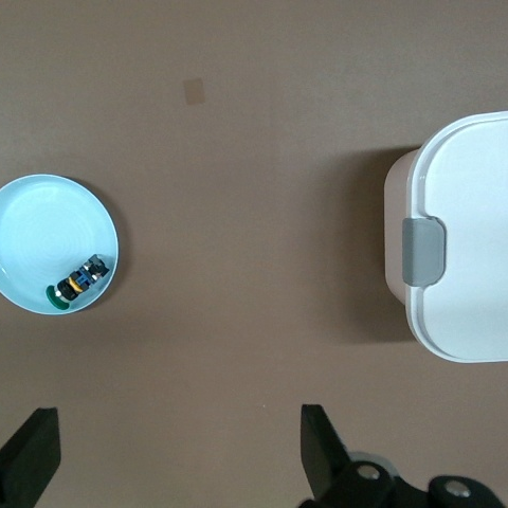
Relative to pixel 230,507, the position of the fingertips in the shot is higher.
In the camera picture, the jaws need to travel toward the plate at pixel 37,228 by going up.
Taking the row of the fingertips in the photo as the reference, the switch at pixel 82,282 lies above it.
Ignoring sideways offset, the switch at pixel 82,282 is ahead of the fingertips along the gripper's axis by 35.1cm.
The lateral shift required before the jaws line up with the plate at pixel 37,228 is 21.7cm to the left.
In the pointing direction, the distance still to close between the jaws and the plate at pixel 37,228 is 38.4cm.
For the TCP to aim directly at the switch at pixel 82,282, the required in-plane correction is 14.9cm to the left and 0.2cm up.
